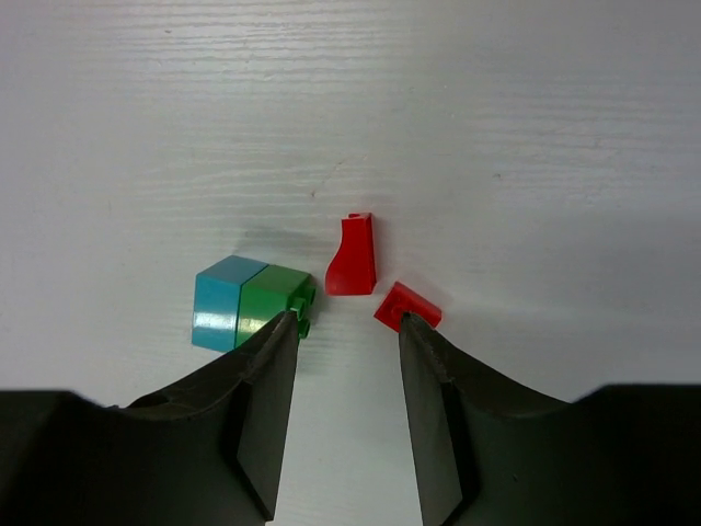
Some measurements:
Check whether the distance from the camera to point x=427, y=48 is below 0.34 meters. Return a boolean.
True
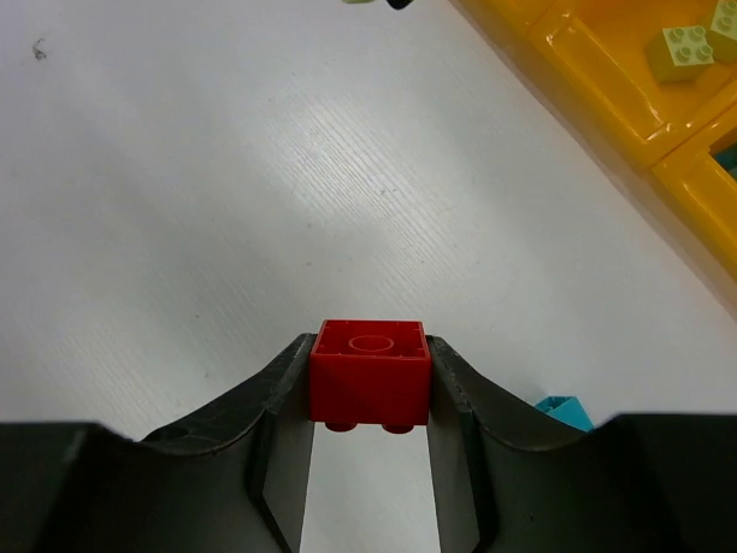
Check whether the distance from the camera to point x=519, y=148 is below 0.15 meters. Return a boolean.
False
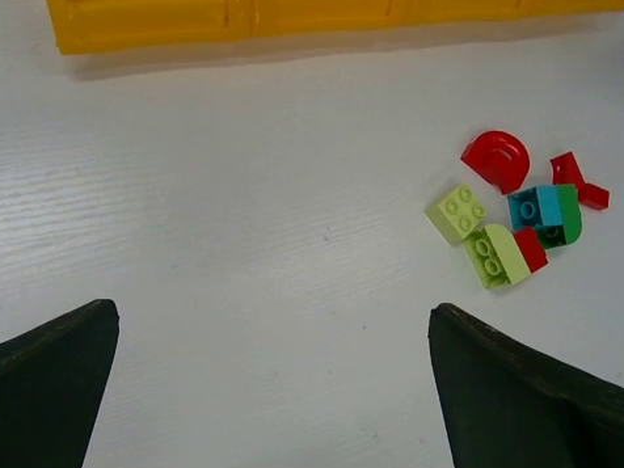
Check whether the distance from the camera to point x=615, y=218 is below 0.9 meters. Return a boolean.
True
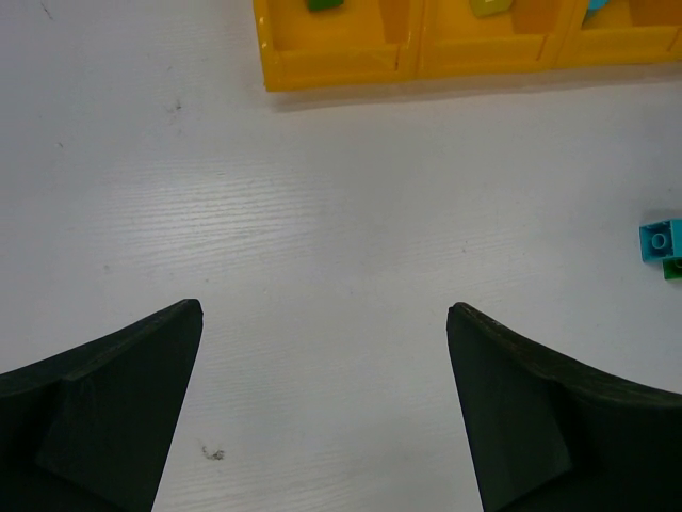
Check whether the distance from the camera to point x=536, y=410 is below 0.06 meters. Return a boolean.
False
